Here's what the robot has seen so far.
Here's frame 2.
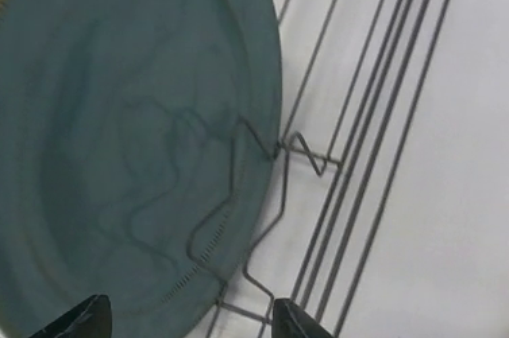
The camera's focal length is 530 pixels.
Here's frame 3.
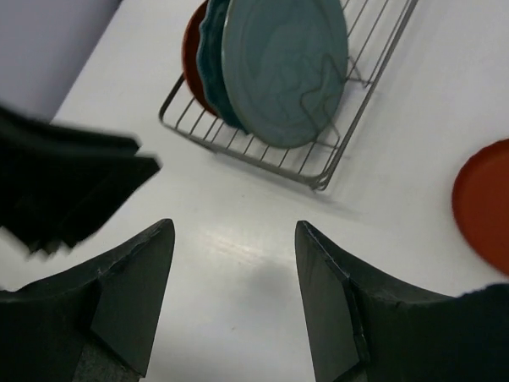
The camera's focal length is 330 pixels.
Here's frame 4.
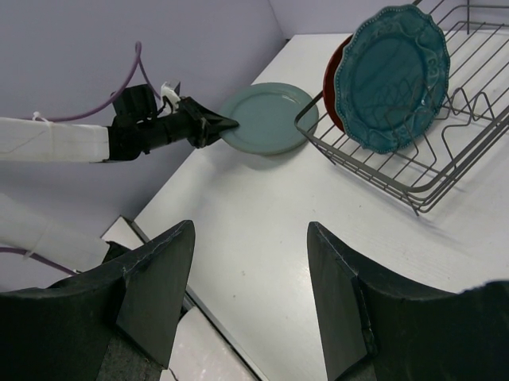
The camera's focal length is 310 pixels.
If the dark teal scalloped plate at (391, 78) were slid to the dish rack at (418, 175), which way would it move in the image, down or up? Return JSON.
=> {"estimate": "down"}
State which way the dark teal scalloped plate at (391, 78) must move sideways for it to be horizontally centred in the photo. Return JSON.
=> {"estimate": "left"}
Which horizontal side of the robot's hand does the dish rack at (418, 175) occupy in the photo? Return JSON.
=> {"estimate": "right"}
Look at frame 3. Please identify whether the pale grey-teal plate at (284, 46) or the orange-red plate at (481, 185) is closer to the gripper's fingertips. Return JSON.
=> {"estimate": "pale grey-teal plate"}
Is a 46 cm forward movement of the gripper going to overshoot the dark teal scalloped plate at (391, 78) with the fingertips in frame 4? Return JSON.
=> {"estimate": true}
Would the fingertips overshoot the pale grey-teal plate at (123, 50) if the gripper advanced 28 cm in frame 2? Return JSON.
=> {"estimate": true}
